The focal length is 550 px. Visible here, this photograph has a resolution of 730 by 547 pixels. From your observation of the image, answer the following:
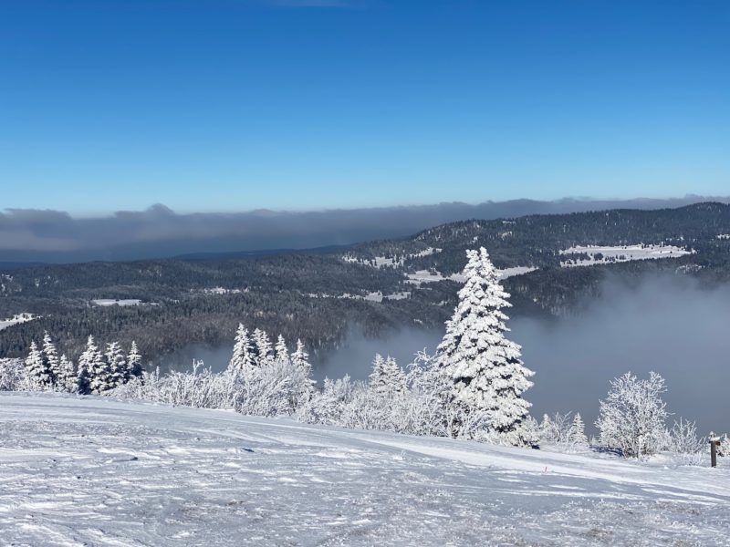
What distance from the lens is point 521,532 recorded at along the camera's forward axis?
207 inches

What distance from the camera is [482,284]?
26281mm

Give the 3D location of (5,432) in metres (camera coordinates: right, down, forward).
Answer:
(-5.81, 2.57, 8.86)

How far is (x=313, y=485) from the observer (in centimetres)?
683

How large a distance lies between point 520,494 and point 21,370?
5943cm

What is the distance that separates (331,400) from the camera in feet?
70.1

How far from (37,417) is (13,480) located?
5.59 metres

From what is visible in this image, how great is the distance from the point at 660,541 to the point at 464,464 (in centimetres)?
413

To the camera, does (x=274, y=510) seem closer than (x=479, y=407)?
Yes

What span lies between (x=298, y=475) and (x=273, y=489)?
0.81 meters

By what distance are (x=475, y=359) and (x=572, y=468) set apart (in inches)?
602

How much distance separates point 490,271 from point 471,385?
544 cm

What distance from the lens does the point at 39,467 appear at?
6.80 metres

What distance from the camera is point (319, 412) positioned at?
20844 millimetres

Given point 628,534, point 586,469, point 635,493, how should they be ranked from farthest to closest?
point 586,469 > point 635,493 > point 628,534

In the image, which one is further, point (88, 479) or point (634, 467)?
point (634, 467)

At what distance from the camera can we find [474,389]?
2538cm

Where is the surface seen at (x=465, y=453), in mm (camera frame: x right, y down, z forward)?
(1980, 3540, 10781)

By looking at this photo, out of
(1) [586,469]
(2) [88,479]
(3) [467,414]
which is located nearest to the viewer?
(2) [88,479]

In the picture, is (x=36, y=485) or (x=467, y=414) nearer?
(x=36, y=485)

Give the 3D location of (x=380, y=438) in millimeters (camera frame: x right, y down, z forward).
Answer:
(337, 3708, 12289)

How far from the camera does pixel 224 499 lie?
6.01m

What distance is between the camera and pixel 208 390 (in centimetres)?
1970
